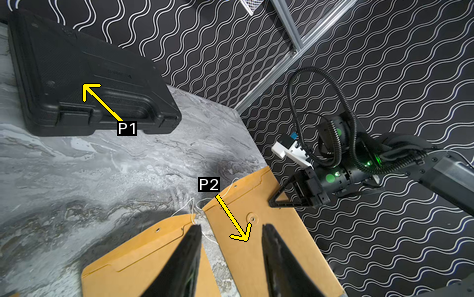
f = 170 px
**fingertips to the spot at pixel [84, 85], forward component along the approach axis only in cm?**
Around 18.9 cm

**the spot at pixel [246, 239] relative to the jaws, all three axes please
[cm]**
Right 2.6 cm, down 22.1 cm, forward 14.6 cm

